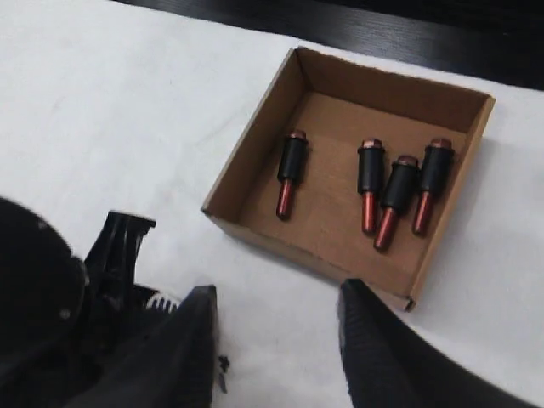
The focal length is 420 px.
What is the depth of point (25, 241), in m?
0.15
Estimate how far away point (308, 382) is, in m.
0.28
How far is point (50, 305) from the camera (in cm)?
15.5
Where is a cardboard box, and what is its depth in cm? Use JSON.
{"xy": [256, 153], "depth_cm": 32.6}
